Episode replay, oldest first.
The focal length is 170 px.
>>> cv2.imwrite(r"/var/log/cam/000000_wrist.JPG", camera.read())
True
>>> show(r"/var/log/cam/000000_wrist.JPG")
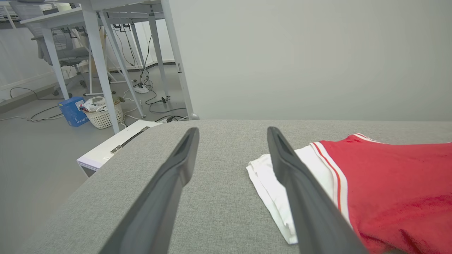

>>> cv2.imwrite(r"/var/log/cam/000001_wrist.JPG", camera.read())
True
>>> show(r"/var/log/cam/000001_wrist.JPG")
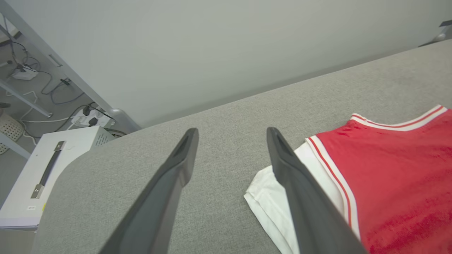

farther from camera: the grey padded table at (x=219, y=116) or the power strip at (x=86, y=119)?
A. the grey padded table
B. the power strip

B

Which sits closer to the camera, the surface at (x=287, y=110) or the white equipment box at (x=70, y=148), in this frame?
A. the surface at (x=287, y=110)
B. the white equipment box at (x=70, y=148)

A

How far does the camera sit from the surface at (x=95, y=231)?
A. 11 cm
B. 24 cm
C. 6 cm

B

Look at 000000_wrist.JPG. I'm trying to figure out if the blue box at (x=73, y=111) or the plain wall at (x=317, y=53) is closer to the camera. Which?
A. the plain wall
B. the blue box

A

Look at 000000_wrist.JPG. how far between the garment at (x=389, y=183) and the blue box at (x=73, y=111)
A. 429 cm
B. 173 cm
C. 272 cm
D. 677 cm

B

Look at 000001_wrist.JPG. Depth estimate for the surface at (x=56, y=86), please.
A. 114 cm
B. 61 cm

A

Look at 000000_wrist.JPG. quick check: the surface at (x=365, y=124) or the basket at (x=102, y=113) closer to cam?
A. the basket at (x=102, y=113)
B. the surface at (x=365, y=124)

B

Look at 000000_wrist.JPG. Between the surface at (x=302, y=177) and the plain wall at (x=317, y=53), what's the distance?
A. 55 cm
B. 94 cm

A

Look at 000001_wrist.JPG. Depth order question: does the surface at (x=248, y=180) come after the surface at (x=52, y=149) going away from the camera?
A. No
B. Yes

A

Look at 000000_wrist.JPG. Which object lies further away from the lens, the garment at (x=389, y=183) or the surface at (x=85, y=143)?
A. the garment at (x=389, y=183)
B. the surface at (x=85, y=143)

B

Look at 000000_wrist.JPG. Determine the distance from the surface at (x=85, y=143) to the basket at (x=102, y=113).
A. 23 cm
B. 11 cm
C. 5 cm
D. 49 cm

A

